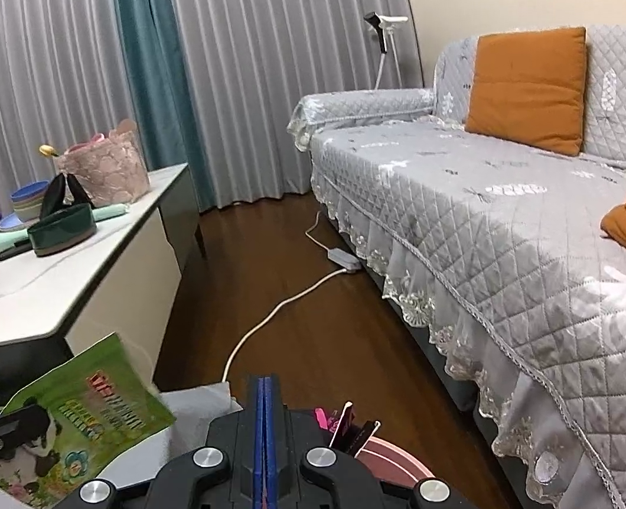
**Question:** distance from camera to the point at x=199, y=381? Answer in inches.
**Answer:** approximately 31.1 inches

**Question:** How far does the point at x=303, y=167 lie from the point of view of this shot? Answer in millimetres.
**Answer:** approximately 2162 millimetres

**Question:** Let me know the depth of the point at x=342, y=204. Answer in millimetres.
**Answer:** approximately 1177 millimetres

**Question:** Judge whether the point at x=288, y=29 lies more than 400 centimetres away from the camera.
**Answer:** no

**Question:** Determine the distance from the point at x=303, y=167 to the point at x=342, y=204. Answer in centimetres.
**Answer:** approximately 106.1 centimetres

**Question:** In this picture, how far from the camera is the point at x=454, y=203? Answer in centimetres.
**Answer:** approximately 51.6 centimetres

